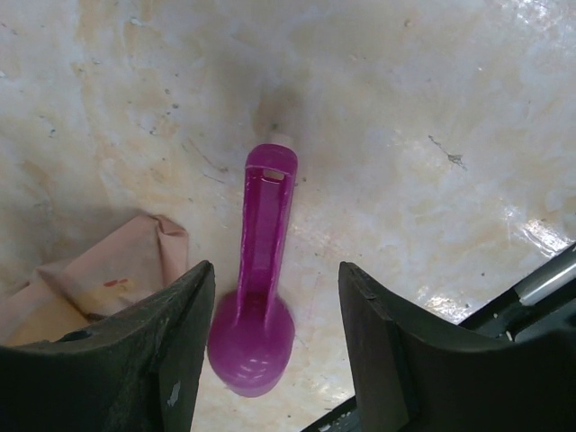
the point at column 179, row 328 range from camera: 3.8 inches
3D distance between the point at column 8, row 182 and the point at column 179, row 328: 7.8 inches
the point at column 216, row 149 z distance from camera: 7.4 inches
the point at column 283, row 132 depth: 7.0 inches
